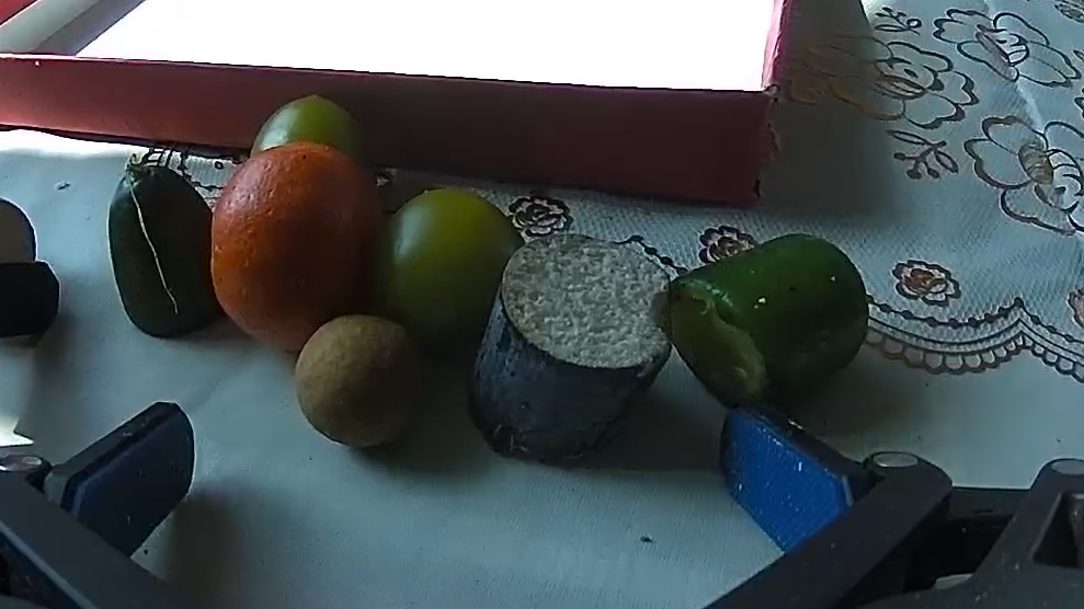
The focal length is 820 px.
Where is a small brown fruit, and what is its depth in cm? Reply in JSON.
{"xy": [355, 379], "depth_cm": 15.3}
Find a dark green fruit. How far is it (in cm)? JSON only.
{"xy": [160, 263], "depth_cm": 18.4}
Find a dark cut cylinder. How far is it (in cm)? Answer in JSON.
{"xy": [569, 349], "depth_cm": 14.0}
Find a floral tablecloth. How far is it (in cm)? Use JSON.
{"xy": [1014, 141], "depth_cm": 22.7}
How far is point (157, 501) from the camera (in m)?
0.115
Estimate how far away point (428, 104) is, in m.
0.217
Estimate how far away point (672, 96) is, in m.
0.197
